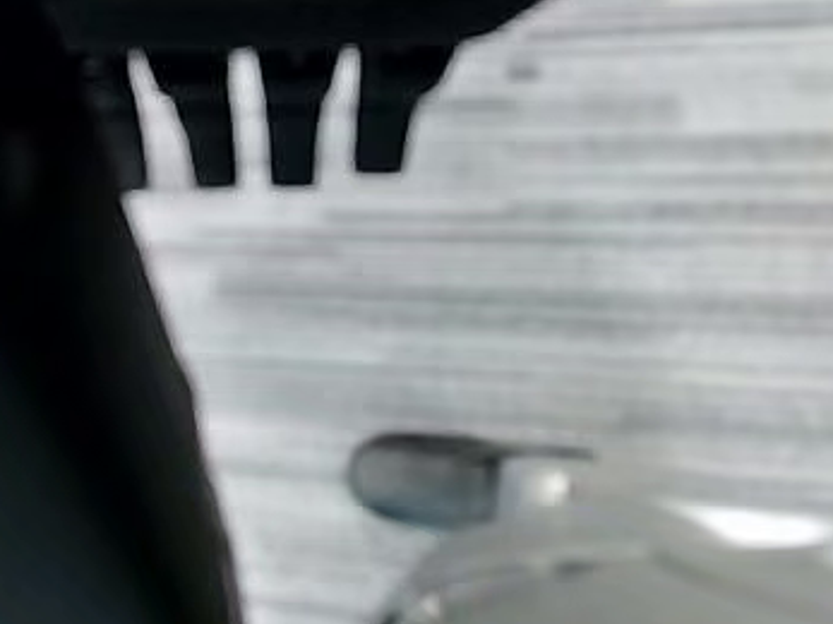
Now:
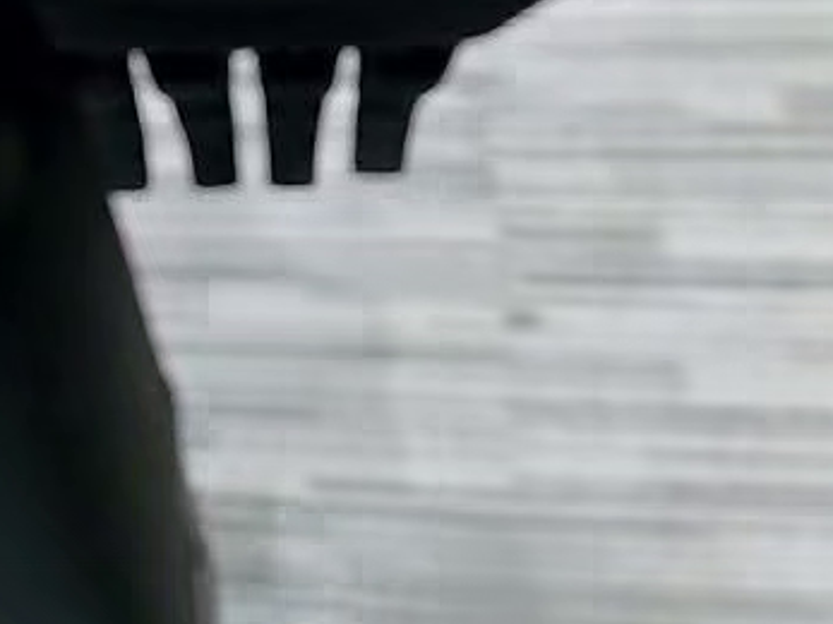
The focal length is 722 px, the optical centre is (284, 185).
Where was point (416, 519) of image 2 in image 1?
[413, 229]
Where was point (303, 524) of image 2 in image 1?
[313, 236]
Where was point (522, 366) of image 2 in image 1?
[517, 101]
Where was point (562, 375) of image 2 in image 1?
[556, 107]
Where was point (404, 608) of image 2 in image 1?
[401, 300]
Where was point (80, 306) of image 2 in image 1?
on the gripper
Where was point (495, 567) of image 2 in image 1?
[486, 269]
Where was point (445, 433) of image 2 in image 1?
[442, 161]
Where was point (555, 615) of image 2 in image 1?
[542, 308]
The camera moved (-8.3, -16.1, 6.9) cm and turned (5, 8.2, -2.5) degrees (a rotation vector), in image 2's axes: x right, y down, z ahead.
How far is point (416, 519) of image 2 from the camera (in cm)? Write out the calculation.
Same point in image 1: (413, 229)
Lens distortion: small
Corrected for the turn = (413, 229) rotated by (-5, -8.2, 2.5) degrees = (306, 295)
Parallax in y = 295 - 519 = -224 px
Pixels from centre = 295 - 185 = 110 px
Depth = (focal length * move down - pixels from centre * move ahead) / parallax = (722 * (-16.1) - 110 * 6.9) / (-224) = (-11624.2 - 759) / (-224) = -12383.2 / (-224) = 55.3 cm
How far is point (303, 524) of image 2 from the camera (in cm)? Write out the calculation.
Same point in image 1: (313, 236)
Lens distortion: small
Corrected for the turn = (313, 236) rotated by (-5, -8.2, 2.5) degrees = (205, 299)
Parallax in y = 299 - 524 = -225 px
Pixels from centre = 299 - 185 = 114 px
Depth = (focal length * move down - pixels from centre * move ahead) / parallax = (722 * (-16.1) - 114 * 6.9) / (-225) = (-11624.2 - 786.6) / (-225) = -12410.8 / (-225) = 55.2 cm
